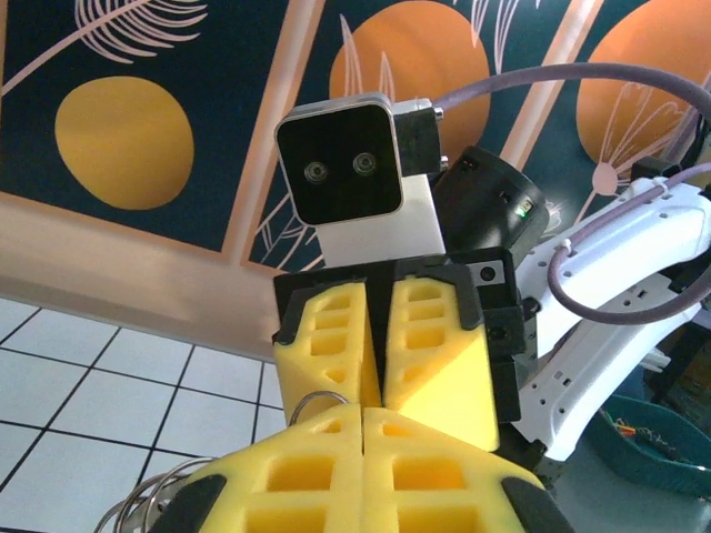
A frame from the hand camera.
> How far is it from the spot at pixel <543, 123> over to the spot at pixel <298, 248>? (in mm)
Looks like 408 mm.
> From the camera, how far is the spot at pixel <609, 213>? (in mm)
Roughly 339 mm from the viewpoint.
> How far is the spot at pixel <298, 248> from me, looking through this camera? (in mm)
I'd estimate 676 mm.
